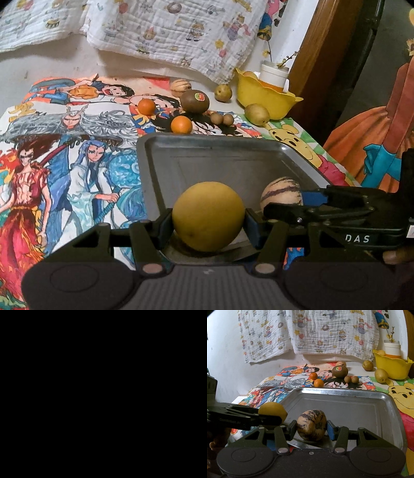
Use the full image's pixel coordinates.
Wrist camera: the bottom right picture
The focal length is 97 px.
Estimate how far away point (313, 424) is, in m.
0.12
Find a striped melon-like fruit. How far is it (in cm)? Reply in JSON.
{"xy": [311, 424], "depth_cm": 12.0}
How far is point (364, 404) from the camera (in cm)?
21.6
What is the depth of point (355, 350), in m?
0.40
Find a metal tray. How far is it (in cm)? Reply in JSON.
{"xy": [349, 392], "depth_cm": 25.8}
